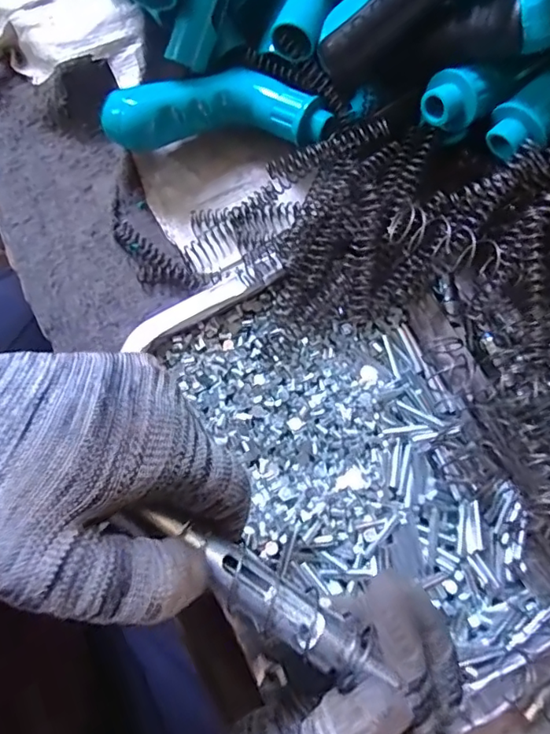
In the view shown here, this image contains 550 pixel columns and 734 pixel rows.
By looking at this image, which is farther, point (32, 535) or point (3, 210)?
point (3, 210)

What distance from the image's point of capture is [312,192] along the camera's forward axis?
32.3cm

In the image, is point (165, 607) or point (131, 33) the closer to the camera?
point (165, 607)

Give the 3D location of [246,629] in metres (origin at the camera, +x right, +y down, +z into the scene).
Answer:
(-0.016, 0.130, 0.303)

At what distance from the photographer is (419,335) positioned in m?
0.329

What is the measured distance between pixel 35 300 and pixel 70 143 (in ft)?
0.376

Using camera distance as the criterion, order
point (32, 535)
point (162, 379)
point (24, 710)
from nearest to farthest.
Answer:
point (32, 535) < point (162, 379) < point (24, 710)

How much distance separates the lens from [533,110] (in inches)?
10.69

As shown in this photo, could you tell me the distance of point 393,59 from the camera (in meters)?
0.302

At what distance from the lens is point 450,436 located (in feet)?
1.062

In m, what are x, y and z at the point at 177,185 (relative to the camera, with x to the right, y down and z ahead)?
(-0.067, -0.125, 0.356)

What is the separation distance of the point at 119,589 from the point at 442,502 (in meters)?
0.205

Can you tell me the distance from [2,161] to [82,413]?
0.847 ft

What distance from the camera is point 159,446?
0.182 metres

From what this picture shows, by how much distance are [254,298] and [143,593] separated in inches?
7.59

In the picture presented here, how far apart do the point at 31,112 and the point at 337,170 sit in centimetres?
21.7

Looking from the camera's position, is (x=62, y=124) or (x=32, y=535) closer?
(x=32, y=535)

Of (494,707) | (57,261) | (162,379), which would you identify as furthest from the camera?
(57,261)

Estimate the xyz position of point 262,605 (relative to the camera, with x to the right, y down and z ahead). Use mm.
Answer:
(-5, 80, 205)

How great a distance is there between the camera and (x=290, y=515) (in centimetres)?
31.6

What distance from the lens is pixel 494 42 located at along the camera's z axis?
262mm

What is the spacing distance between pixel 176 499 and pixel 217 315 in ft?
0.508

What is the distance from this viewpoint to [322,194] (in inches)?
12.74
